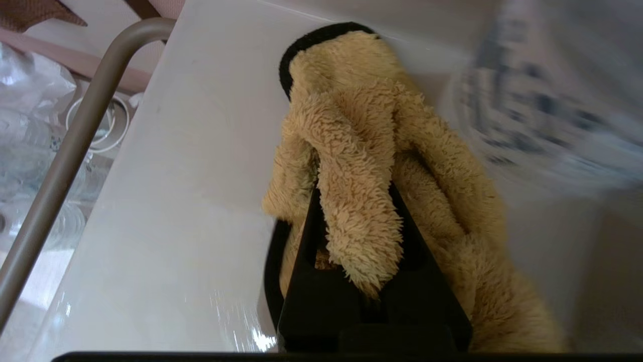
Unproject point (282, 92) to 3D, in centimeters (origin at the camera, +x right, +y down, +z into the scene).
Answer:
(-2.0, -4.7, 16.8)

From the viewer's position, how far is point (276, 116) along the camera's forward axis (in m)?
0.165

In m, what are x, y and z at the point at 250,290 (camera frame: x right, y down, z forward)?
(-0.031, 0.048, 0.149)

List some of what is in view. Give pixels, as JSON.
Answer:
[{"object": "table", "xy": [176, 201]}, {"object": "bunched mustard-yellow towel", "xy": [361, 151]}]

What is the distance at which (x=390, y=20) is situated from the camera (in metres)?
0.164

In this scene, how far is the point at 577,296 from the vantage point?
137 mm

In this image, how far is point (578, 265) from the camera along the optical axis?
139 millimetres

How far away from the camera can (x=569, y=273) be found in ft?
0.455

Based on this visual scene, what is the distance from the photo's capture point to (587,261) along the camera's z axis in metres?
0.139

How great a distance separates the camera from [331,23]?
17.4cm

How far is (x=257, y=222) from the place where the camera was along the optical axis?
0.507ft
